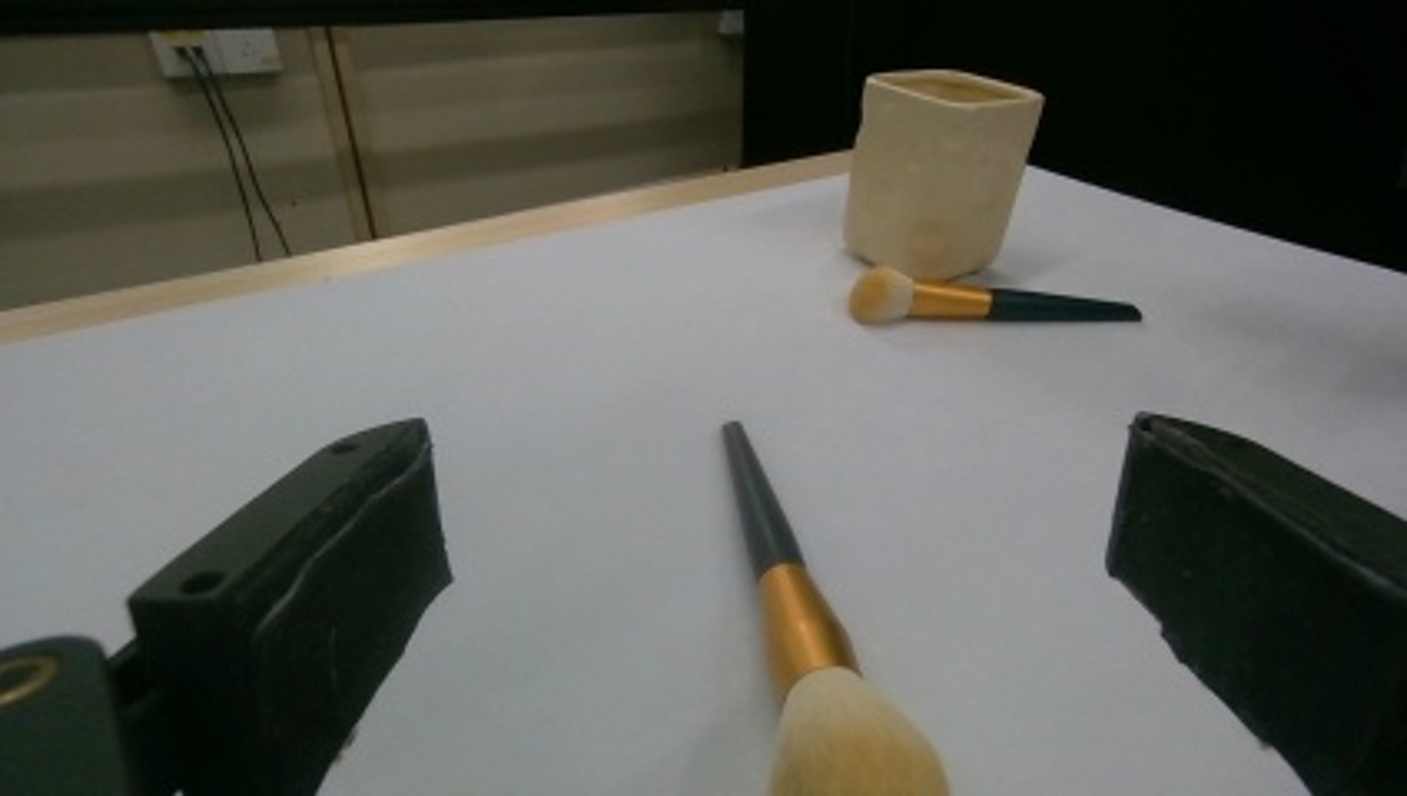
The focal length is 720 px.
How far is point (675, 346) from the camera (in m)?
0.365
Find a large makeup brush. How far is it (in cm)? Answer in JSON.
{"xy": [851, 751], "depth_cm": 15.5}
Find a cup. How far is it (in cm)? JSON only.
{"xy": [950, 124], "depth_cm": 37.8}
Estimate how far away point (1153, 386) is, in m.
0.358
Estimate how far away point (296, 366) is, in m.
0.333
